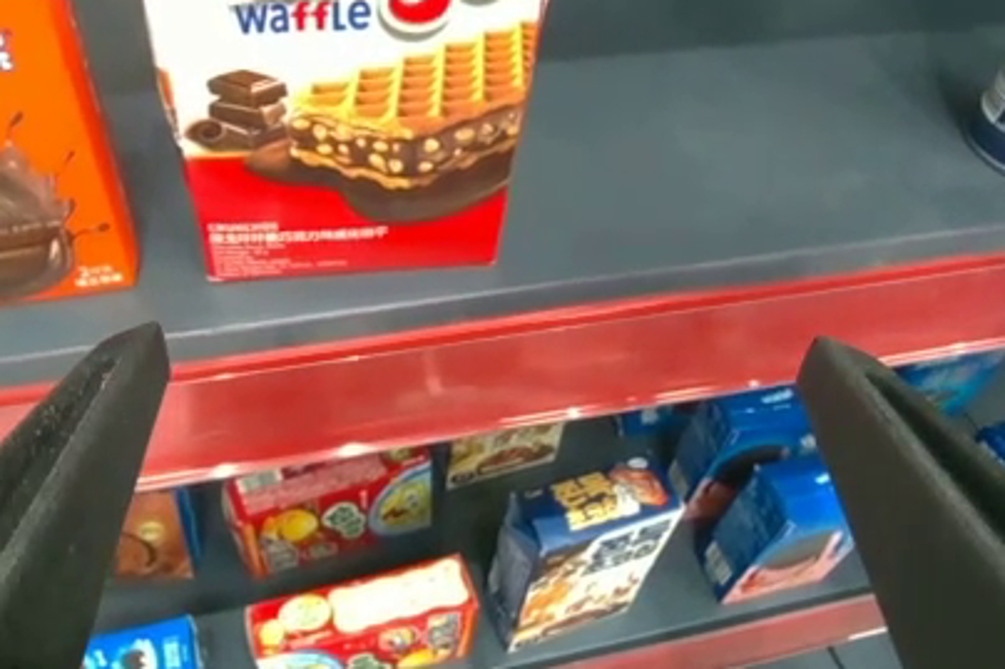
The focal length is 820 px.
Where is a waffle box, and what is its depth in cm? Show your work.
Position in the image: (344, 55)
Opposite edges: (167, 114), (523, 114)
Span in pixels = 523 - 167 = 356 px
Physical span ~ 9.5 cm
Distance = focal length * physical span / span in pixels = 820 * 9.5 / 356 = 21.9 cm
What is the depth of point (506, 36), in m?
0.207
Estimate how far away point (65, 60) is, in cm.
19.2
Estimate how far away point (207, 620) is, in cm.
58.0
